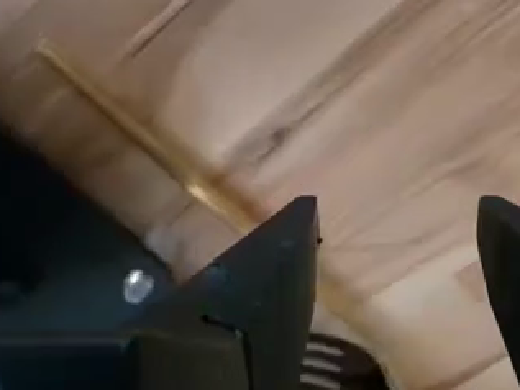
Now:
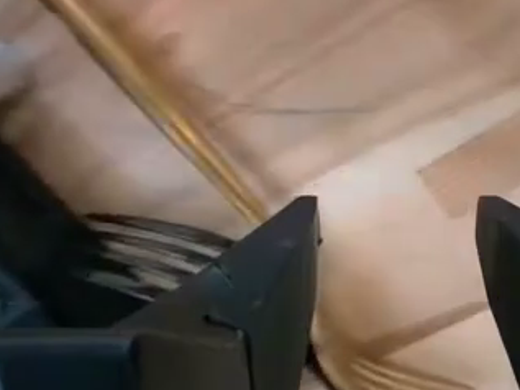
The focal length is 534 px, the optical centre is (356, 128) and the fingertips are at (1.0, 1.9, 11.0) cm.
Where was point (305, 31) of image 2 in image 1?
[377, 198]
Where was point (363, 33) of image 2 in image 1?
[414, 197]
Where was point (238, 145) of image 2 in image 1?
[334, 272]
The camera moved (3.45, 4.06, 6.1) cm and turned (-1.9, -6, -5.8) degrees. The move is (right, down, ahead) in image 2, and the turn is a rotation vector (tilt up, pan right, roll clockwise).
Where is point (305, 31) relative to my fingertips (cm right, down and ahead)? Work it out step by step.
Match in image 1: (377, 198)
Lens distortion: small
Without the rotation = (377, 198) rotated by (1.9, 6, 5.8) degrees = (427, 185)
Parallax in y = 185 − 31 = 154 px
Pixels from centre = 185 − 128 = 57 px
Depth = (focal length × move down − pixels from centre × move ahead) / parallax = (534 × 4.06 − 57 × 6.1) / 154 = (2168.04 − 347.7) / 154 = 1820.34 / 154 = 11.8 cm
Right of the camera = (x − centre x) × depth / focal length = (305 − 356) × 11.8 / 534 = -1.1 cm
Down from the camera = (y − centre y) × depth / focal length = (31 − 128) × 11.8 / 534 = -2.1 cm
From the fingertips = (right, down, depth) − fingertips = (-1.1, -2.1, 11.8) − (1.0, 1.9, 11.0) = (-2.1, -4.0, 0.8) cm
If I closed now, would that point be between the fingertips? no
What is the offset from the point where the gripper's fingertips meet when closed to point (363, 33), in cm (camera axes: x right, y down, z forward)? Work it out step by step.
Match in image 1: (414, 197)
Lens distortion: small
Without the rotation = (414, 197) rotated by (1.9, 6, 5.8) degrees = (464, 188)
Parallax in y = 188 − 33 = 155 px
Pixels from centre = 188 − 128 = 60 px
Depth = (focal length × move down − pixels from centre × move ahead) / parallax = (534 × 4.06 − 60 × 6.1) / 155 = (2168.04 − 366) / 155 = 1802.04 / 155 = 11.6 cm
Right of the camera = (x − centre x) × depth / focal length = (363 − 356) × 11.6 / 534 = 0.2 cm
Down from the camera = (y − centre y) × depth / focal length = (33 − 128) × 11.6 / 534 = -2.1 cm
From the fingertips = (right, down, depth) − fingertips = (0.2, -2.1, 11.6) − (1.0, 1.9, 11.0) = (-0.8, -4.0, 0.6) cm
If I closed now, would that point be between the fingertips? no
